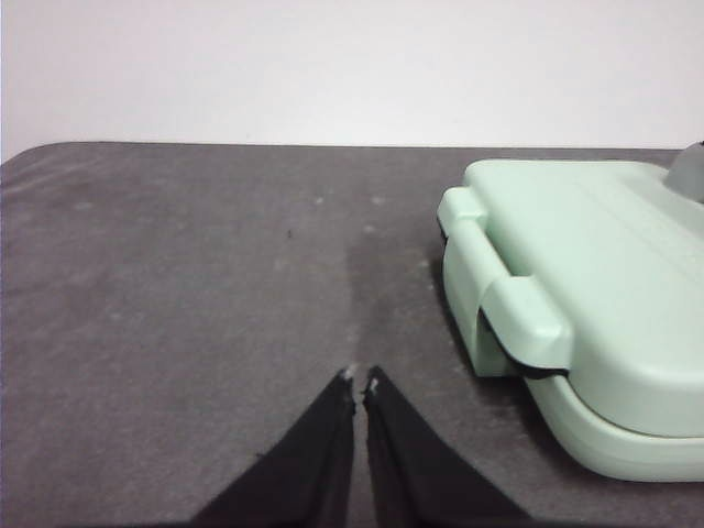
The camera's distance to pixel <561, 18> comes out to 65.3 centimeters.
The camera's distance to pixel <405, 105> comes out to 69.5 centimeters.
The camera's distance to pixel <215, 184> comes out to 56.9 centimeters.
The camera's distance to pixel <400, 443> comes out to 8.4 centimeters.
The camera's distance to pixel <628, 188> comes out to 35.4 centimeters.
The camera's distance to pixel <312, 123> comes out to 69.5 centimeters.
The range from the camera to pixel <18, 363> is 30.7 centimeters.
